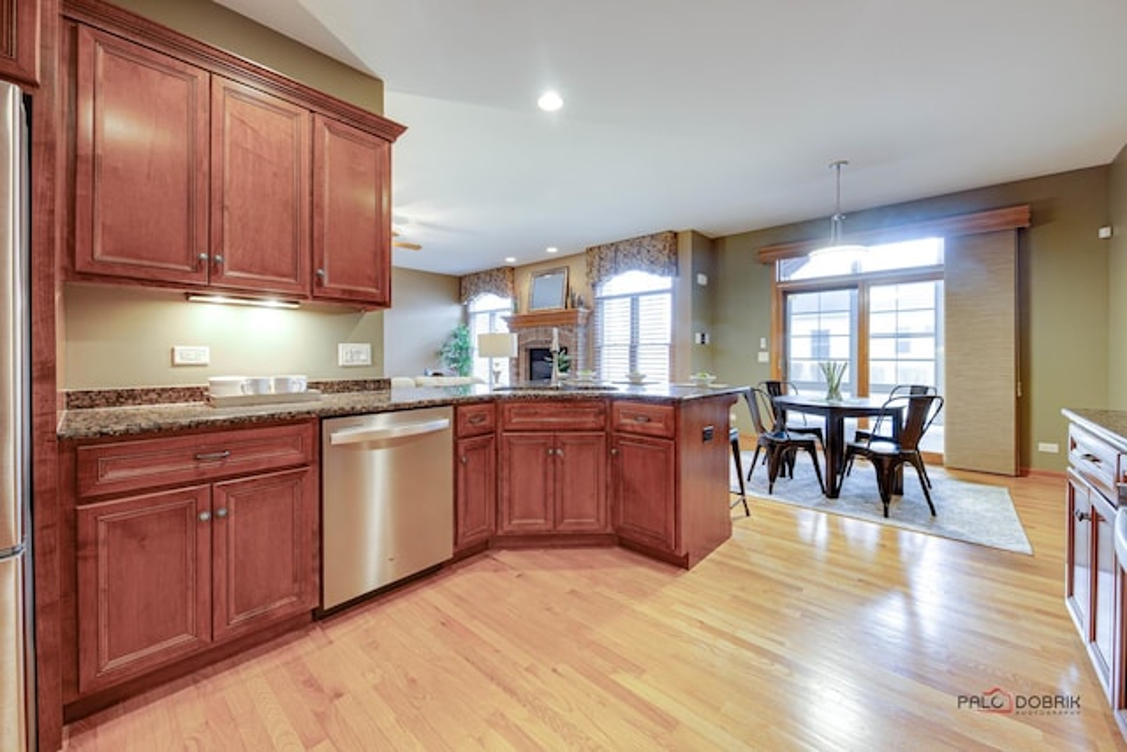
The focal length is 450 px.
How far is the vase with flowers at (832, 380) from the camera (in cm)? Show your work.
Opposite edges: (834, 360), (834, 399)
Actual size ≈ 34.2 cm
Size in pixels = 399 − 360 = 39 px
Depth = focal length × actual size ÷ size in pixels = 450 × 34.2 ÷ 39 = 394.6 cm
